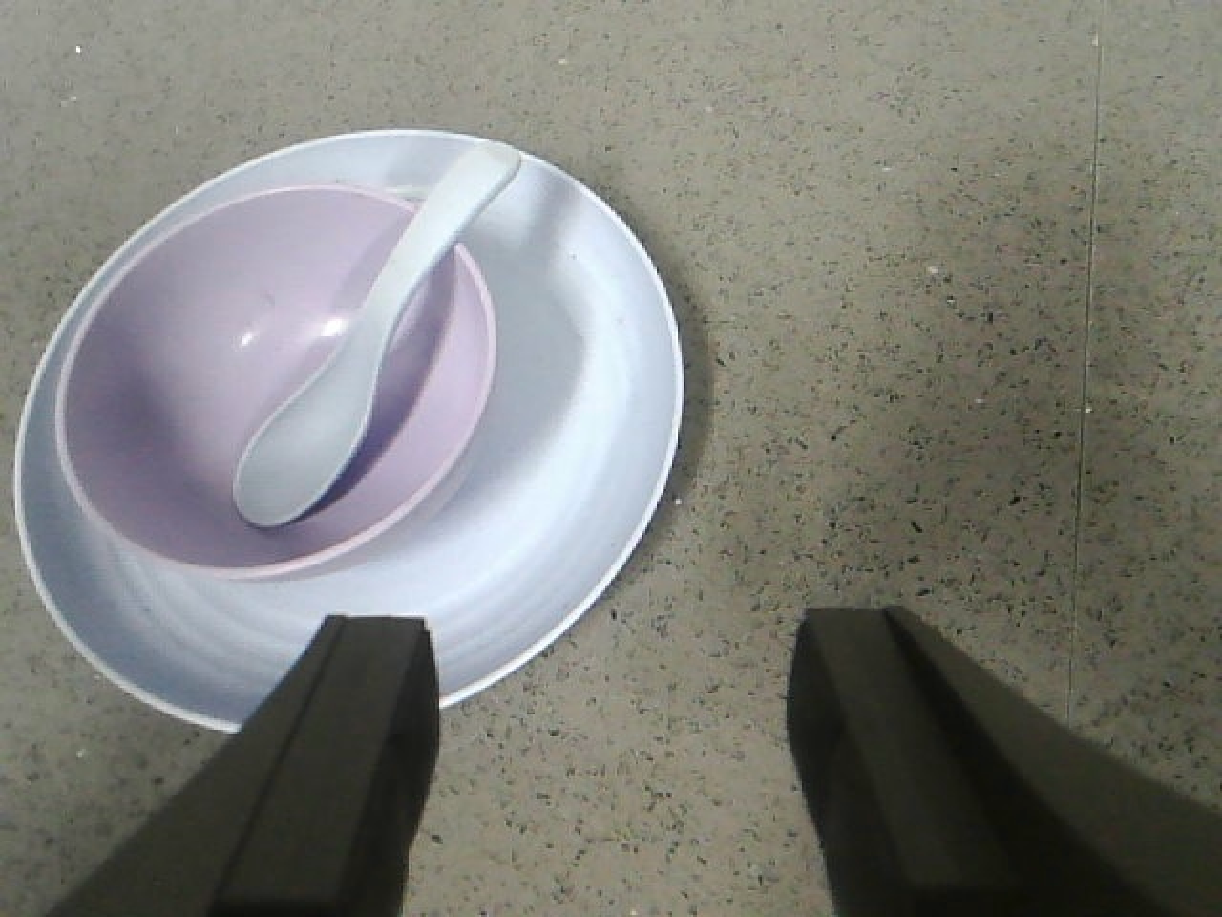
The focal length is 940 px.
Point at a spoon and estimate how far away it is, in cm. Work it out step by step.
Location: (365, 325)
Edge pixels: (249, 520), (517, 152)
Size in pixels = √((517 − 249)² + (520 − 152)²) = 455 px
Physical size ≈ 15.0 cm
Depth = focal length × physical size / size in pixels = 940 × 15.0 / 455 = 31.0 cm
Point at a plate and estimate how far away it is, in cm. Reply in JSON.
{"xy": [575, 480], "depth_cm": 32.2}
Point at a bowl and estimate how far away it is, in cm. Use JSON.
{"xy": [174, 325], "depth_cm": 32.5}
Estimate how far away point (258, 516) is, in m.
0.32
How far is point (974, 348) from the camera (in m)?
0.34
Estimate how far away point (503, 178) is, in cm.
29.6
